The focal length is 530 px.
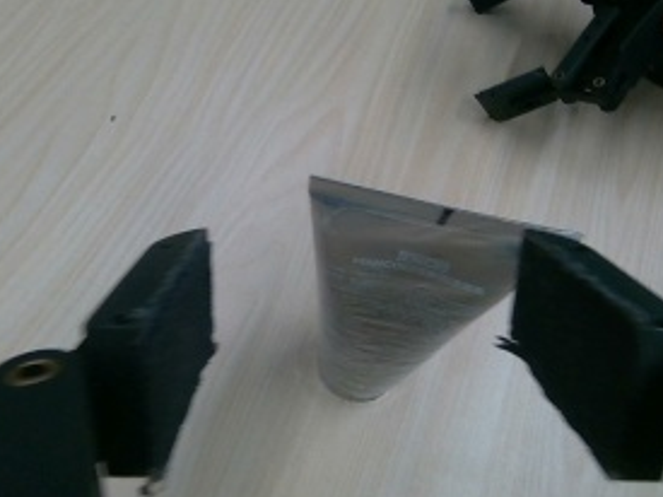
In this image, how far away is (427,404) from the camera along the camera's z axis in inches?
9.50

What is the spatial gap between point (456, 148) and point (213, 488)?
0.220m

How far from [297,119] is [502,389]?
18.3cm

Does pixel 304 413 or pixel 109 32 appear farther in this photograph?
pixel 109 32

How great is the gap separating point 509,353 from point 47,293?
0.223 meters

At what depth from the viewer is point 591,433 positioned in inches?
3.21

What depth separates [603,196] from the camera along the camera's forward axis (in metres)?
0.303

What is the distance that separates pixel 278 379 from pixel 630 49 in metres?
0.235

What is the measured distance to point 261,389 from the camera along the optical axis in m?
0.236

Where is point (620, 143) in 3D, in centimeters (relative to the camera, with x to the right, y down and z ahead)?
(17.7, -6.5, 32.2)

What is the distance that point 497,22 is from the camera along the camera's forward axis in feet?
1.181

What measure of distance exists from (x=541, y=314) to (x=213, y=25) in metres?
0.309

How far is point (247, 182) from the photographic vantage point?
28.4 cm

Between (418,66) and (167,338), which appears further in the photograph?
(418,66)

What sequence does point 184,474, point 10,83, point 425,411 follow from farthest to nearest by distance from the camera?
point 10,83 > point 425,411 > point 184,474

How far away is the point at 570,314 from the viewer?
85 mm

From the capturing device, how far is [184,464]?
21.9 centimetres

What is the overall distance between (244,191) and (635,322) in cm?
23.0

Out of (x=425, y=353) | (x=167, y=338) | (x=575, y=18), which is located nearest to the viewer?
(x=167, y=338)

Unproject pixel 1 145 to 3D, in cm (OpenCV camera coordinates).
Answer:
(-18.1, -5.6, 27.9)

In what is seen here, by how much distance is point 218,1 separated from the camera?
13.53 inches

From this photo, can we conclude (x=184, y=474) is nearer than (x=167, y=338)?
No

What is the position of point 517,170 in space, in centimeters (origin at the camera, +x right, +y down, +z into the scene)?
(10.8, -4.6, 30.5)
